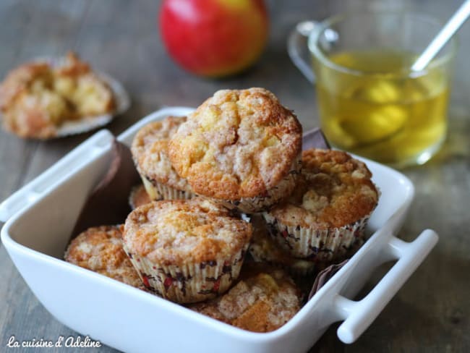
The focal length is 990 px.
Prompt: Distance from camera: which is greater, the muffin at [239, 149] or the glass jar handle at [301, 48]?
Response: glass jar handle

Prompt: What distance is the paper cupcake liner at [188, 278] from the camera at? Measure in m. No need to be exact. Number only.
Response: 0.51

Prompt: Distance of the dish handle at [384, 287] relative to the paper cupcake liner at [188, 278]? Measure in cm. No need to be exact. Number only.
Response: 10

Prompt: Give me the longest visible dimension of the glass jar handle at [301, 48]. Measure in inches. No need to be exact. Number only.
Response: 2

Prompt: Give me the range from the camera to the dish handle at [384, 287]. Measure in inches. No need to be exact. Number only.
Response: 20

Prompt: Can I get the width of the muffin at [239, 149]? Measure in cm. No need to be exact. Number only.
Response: 7

